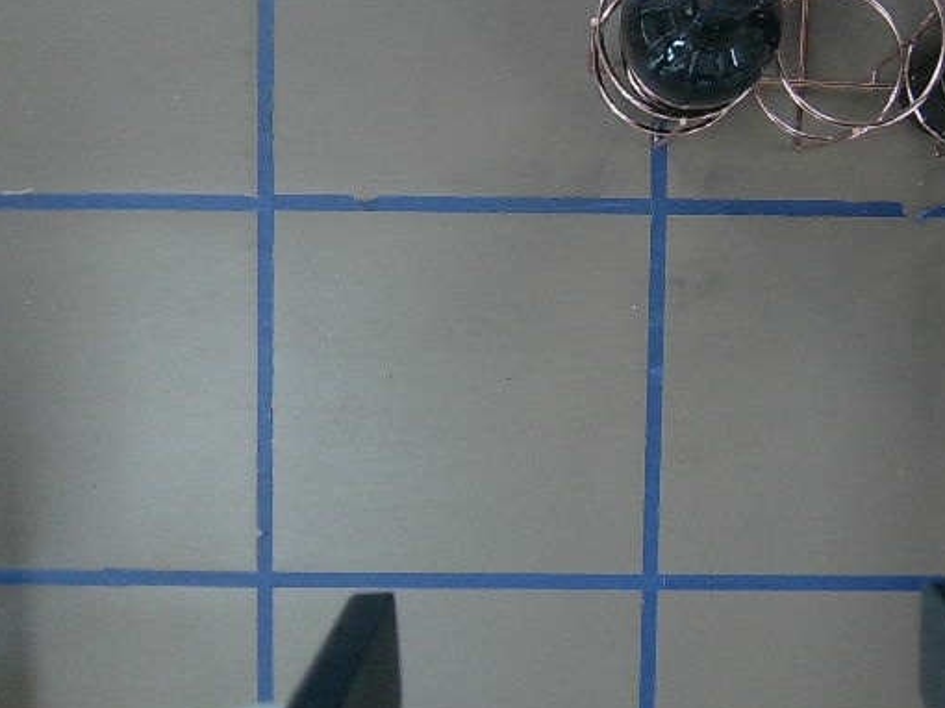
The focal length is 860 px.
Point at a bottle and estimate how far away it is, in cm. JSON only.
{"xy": [703, 10], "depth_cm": 31.9}
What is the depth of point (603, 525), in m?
0.544
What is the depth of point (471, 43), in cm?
52.8
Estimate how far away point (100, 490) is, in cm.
53.9
